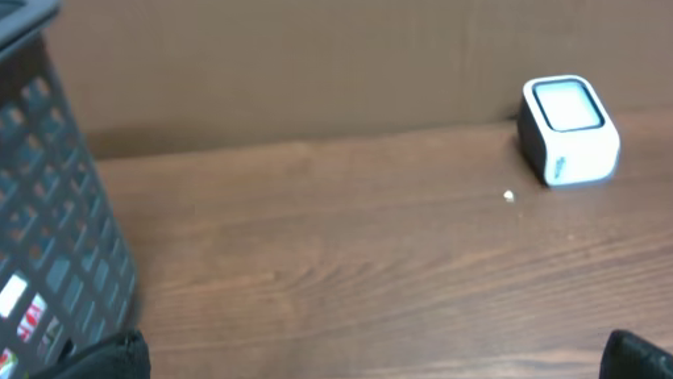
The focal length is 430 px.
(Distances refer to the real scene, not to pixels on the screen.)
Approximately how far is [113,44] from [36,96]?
336 mm

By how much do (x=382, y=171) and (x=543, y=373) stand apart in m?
0.312

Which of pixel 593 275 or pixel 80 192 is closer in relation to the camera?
pixel 80 192

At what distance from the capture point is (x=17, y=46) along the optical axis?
253mm

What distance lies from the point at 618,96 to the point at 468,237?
372 mm

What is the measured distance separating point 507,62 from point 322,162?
294mm

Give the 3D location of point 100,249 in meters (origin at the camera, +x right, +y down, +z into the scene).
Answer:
(-0.193, 0.050, 0.363)

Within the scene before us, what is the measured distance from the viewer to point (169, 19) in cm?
55.9

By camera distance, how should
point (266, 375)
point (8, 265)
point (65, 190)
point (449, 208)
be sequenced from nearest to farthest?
point (8, 265), point (65, 190), point (266, 375), point (449, 208)

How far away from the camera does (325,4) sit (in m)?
0.545

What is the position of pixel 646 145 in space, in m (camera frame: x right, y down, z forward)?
(0.424, -0.061, 0.554)

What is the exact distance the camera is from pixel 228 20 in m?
0.559

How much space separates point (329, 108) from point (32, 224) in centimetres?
42.2

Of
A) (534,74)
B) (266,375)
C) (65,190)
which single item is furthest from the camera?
(534,74)

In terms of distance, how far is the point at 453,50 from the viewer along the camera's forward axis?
57.6cm

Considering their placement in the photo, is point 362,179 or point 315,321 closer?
point 315,321

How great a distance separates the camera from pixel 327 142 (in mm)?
638

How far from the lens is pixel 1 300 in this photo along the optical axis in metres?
0.244

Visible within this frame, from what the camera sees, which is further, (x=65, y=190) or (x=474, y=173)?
(x=474, y=173)

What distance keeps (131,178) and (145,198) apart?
61mm

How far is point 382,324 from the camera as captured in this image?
390 mm

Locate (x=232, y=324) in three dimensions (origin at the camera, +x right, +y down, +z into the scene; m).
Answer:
(-0.098, 0.128, 0.410)

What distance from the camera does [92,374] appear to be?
0.079m
